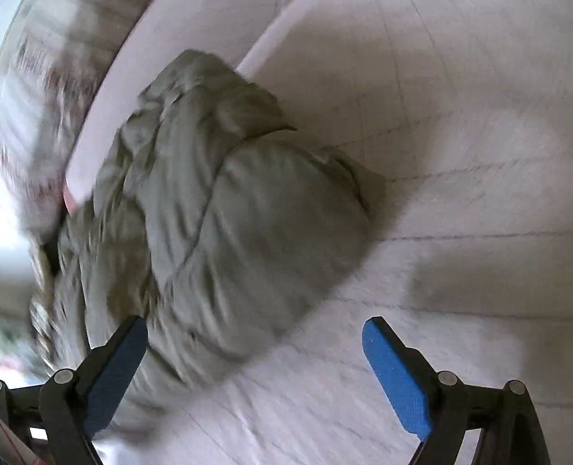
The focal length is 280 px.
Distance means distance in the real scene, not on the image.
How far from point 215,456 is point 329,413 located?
10.8 cm

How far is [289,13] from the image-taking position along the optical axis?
1.077 feet

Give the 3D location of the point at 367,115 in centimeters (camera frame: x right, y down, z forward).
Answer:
(5.2, -7.2, 16.1)

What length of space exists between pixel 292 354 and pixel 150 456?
23.7 cm

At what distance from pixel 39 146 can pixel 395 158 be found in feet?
2.27

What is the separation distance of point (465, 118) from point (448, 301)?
8.9cm

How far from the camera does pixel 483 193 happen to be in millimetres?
100

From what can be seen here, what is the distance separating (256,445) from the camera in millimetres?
136

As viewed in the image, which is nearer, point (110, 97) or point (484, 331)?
point (484, 331)

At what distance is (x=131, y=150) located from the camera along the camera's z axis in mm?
236

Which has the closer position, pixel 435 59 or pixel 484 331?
pixel 484 331

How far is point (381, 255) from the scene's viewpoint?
0.424 ft

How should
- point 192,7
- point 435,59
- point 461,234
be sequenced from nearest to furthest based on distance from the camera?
1. point 461,234
2. point 435,59
3. point 192,7

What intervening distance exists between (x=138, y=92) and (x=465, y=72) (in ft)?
1.67

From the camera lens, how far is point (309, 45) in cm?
24.6

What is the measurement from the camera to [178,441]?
0.19 m

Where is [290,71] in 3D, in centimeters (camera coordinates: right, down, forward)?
(0.8, -16.3, 25.3)

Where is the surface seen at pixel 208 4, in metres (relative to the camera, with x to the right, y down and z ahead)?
(-0.120, -0.397, 0.355)

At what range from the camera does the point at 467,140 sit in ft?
0.36

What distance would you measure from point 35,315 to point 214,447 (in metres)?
0.95

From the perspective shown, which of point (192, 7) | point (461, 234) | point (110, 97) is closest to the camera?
point (461, 234)

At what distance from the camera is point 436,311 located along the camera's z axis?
102 mm
